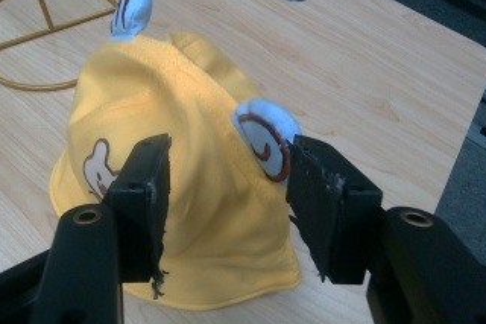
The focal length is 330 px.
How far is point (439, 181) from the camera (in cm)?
30.5
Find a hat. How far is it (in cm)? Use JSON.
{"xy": [160, 87], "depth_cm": 17.3}
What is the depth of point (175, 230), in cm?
17.7
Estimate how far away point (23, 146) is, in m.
0.279
